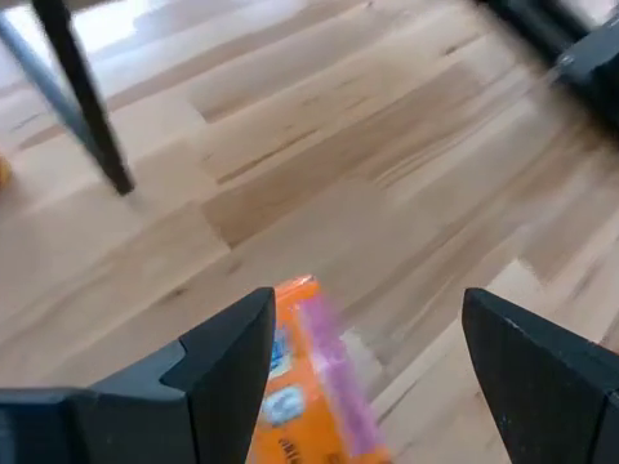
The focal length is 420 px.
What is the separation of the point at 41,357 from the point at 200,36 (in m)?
0.26

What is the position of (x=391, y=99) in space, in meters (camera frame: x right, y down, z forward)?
(0.071, -0.115, 0.359)

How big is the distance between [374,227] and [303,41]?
0.595 feet

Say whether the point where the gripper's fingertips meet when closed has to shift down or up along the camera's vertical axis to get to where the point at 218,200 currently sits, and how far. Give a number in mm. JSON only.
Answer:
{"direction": "up", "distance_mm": 42}

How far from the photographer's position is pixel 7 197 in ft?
0.89

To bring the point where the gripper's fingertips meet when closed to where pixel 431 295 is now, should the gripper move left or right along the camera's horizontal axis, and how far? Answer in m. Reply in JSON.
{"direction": "right", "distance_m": 0.070}

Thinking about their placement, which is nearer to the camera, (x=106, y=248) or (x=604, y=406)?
(x=604, y=406)

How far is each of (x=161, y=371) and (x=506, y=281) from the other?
0.30m

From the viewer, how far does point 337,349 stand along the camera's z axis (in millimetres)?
147

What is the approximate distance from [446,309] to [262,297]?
225mm

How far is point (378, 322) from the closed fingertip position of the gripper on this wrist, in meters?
0.18

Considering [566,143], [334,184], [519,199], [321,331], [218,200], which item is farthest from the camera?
[566,143]

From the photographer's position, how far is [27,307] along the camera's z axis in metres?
0.25

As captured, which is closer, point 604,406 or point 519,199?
point 604,406

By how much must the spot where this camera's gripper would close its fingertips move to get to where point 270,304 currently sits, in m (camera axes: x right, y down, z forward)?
(-0.026, -0.003, -0.011)

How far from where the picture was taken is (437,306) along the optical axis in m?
0.29

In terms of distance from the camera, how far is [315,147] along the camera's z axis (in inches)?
12.82

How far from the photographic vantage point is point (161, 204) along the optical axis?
286 millimetres

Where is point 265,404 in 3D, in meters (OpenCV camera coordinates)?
(-0.014, 0.055, 0.133)

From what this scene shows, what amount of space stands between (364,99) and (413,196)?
0.10 m

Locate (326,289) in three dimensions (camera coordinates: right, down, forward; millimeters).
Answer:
(12, 39, 283)

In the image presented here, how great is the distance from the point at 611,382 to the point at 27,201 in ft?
1.01

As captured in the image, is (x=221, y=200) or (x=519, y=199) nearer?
(x=221, y=200)

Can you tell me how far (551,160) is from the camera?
0.37m

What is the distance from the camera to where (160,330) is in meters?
0.26

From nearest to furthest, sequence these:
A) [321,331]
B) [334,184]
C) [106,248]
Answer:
[321,331] → [106,248] → [334,184]

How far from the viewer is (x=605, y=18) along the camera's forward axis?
463 millimetres
